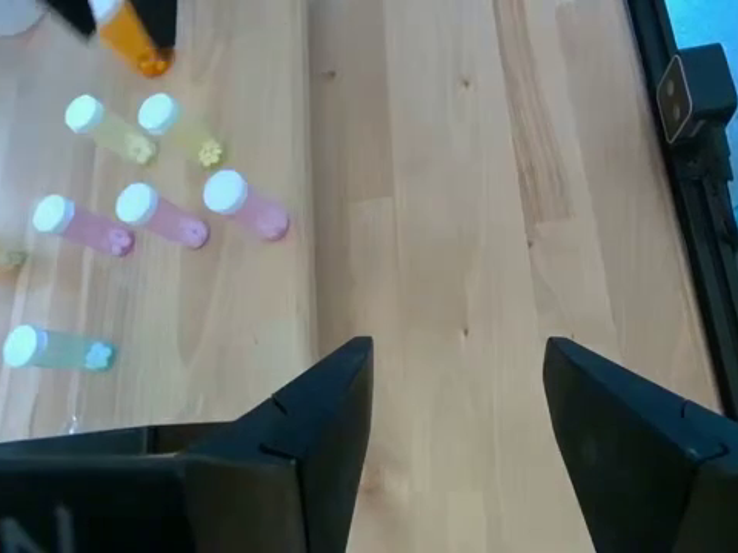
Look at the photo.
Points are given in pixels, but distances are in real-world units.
Euclidean the point at (x=483, y=280)–the point at (x=563, y=395) ... 26 cm
nearer item, the point at (x=563, y=395) vs the point at (x=483, y=280) ... the point at (x=563, y=395)
the point at (x=355, y=301) camera range ... 37 cm
the point at (x=192, y=137) depth from viewpoint ... 38 cm
farther object (the point at (x=42, y=191) | the point at (x=382, y=194)) ... the point at (x=42, y=191)
